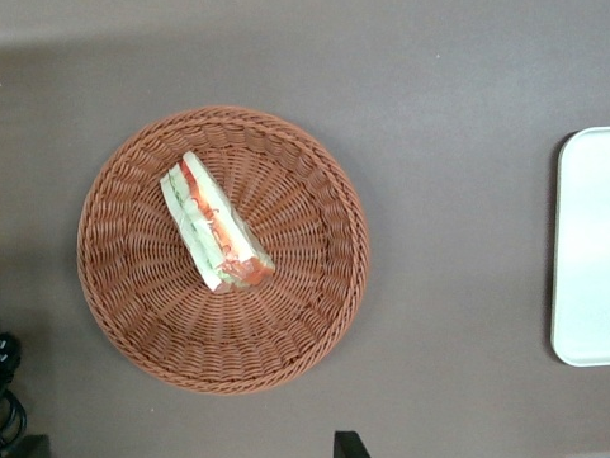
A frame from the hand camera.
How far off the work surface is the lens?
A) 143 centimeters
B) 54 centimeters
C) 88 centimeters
B) 54 centimeters
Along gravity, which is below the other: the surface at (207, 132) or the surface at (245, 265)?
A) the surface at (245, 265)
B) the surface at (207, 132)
B) the surface at (207, 132)
